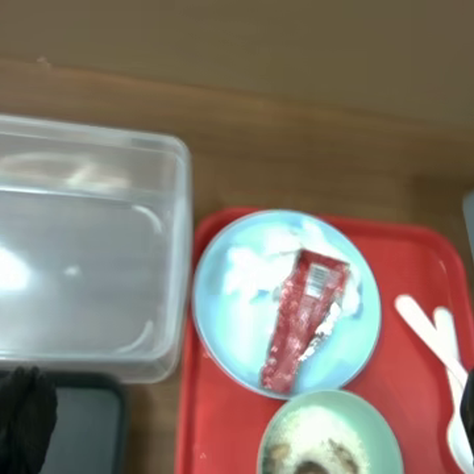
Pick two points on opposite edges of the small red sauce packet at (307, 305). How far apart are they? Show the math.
Actual span ≈ 13.1 cm
Opposite edges: (281, 392), (323, 255)
Span in the image = √((323 − 281)² + (392 − 255)²) = 143 px
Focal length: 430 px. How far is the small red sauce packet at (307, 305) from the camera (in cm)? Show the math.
Distance = focal length × actual span ÷ span in the image = 430 × 13.1 ÷ 143 = 39.4 cm
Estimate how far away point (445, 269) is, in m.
0.48
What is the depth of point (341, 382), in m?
0.39
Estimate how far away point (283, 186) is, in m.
0.49
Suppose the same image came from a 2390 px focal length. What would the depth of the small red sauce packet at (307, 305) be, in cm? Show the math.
Distance = focal length × actual span ÷ span in the image = 2390 × 13.1 ÷ 143 = 218.9 cm
